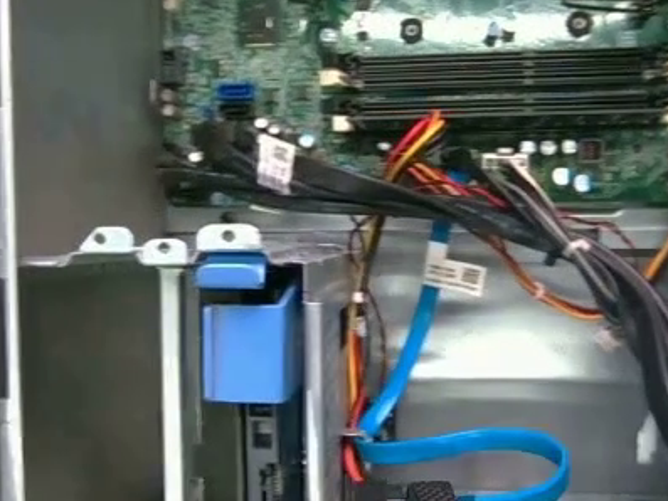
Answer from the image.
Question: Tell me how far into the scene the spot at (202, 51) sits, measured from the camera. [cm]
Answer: about 32.1 cm

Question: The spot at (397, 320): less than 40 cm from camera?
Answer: yes

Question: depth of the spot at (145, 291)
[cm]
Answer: about 31.4 cm

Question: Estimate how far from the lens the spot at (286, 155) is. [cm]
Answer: about 23.8 cm

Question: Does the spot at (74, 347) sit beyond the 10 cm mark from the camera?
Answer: yes

